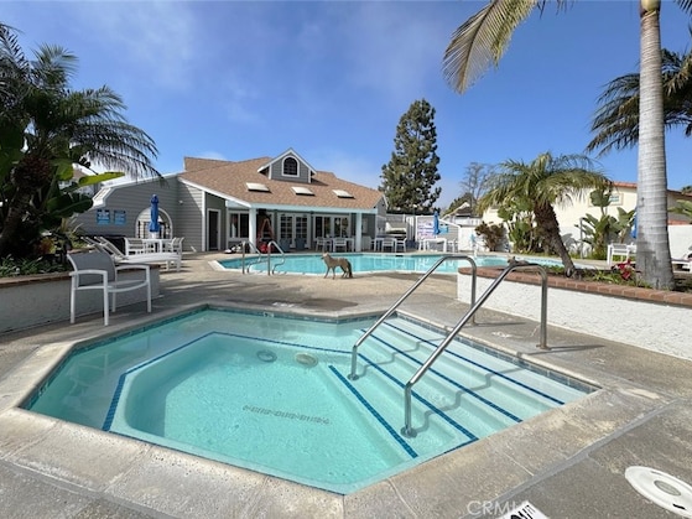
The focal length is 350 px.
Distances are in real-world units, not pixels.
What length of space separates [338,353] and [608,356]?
137 inches

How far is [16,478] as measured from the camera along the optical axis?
201cm

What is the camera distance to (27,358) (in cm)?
386

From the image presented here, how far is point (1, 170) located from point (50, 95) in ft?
6.35

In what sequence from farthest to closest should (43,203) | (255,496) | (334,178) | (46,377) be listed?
(334,178) > (43,203) > (46,377) > (255,496)

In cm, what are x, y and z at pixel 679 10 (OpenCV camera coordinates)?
(604, -452, 654)

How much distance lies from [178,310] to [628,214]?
20765 millimetres

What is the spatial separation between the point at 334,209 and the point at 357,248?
3.38 metres

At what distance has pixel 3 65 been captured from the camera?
19.0ft

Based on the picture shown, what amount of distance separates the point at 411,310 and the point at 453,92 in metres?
4.28

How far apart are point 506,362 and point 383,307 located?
9.72 feet

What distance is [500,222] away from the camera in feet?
80.5

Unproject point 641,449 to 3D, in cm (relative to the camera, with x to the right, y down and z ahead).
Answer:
(202, 129, 245)

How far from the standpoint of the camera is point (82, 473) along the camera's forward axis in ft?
6.75

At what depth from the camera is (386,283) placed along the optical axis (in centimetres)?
1093

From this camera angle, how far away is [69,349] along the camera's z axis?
13.7 feet

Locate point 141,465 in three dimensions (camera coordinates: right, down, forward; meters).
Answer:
(-1.27, 1.28, 2.15)

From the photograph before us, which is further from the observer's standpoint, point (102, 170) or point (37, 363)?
point (102, 170)

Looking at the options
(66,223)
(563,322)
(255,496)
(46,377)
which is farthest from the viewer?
(66,223)

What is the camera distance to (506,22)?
18.4ft

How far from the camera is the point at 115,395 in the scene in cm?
375

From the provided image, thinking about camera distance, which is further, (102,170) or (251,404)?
(102,170)

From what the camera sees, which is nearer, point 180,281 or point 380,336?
point 380,336
